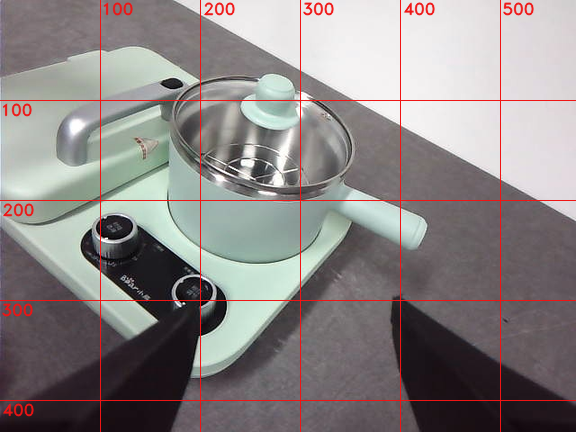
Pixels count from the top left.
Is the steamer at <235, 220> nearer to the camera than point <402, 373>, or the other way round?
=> I'd say point <402, 373>.
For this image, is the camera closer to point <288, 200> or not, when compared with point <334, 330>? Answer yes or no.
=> Yes.
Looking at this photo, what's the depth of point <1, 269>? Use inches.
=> About 13.9 inches.
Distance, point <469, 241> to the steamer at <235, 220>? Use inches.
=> The distance is about 14.1 inches.
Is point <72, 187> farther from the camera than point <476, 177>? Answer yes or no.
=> No.
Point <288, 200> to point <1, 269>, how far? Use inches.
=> About 10.3 inches.
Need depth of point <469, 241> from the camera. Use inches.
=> That's 21.3 inches.
